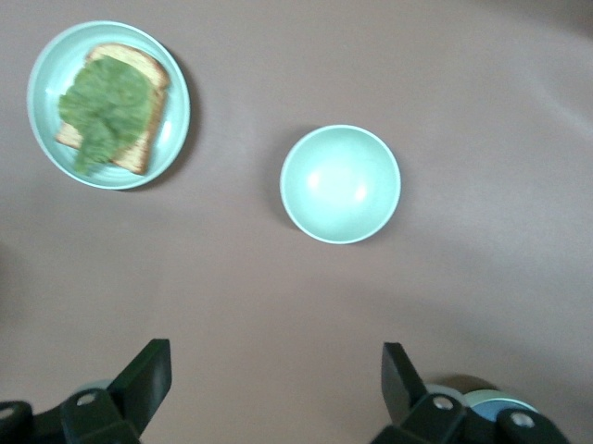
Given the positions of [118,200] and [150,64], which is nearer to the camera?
[150,64]

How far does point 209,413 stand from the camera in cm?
50.8

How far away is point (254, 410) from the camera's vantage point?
50.5 cm

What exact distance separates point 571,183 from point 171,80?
52.2 cm

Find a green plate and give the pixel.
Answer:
[42,65]

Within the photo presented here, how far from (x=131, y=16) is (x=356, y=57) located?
28.6cm

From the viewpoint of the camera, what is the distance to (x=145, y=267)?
0.485 metres

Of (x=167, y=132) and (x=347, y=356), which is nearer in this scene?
(x=167, y=132)

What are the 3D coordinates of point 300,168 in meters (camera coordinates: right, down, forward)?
(0.002, -0.069, 0.436)

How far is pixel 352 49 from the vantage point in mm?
442

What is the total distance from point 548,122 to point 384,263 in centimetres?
26.9

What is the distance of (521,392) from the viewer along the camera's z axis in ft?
1.607

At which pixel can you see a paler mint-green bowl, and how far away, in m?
(340,182), 0.451 m

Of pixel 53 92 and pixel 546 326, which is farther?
pixel 546 326

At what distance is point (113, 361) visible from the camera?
50.3 cm

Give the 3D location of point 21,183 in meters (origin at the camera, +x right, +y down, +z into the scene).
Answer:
(-0.371, -0.057, 0.476)

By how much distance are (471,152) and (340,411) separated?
392 millimetres

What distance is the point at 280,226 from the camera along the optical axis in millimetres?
473

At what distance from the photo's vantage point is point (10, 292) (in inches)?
19.50
